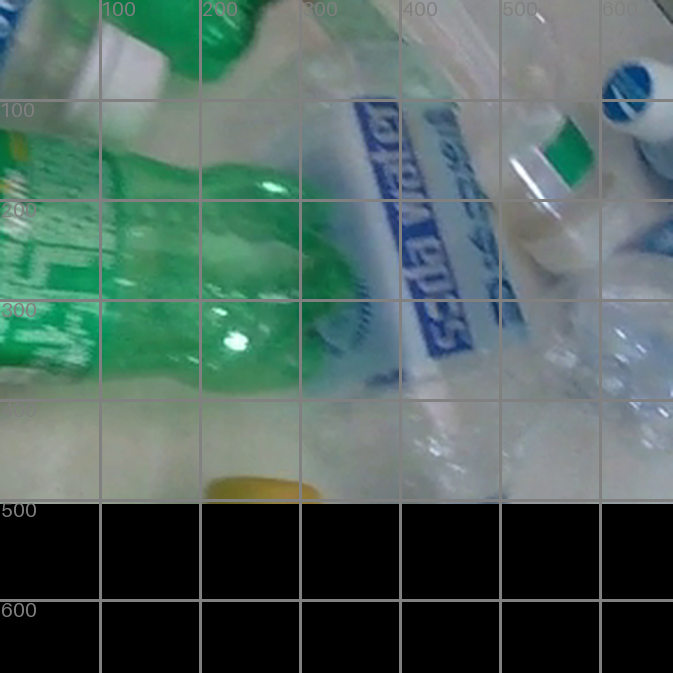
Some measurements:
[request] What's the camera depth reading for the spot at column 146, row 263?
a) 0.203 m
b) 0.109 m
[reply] a)
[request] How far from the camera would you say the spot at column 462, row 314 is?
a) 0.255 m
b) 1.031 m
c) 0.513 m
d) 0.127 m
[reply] a)
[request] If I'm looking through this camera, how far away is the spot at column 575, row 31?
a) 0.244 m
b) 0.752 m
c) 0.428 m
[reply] c)
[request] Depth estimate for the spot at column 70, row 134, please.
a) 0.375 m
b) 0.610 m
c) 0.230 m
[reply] c)
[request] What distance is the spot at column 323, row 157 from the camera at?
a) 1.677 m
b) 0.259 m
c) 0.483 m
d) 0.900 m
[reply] b)
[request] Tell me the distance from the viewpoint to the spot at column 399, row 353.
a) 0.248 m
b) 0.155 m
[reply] a)
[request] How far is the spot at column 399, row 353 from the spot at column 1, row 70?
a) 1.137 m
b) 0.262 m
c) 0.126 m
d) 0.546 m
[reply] c)
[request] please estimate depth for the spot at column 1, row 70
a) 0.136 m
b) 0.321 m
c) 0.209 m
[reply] c)
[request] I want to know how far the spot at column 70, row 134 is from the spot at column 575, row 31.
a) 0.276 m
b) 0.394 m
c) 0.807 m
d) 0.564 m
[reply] a)
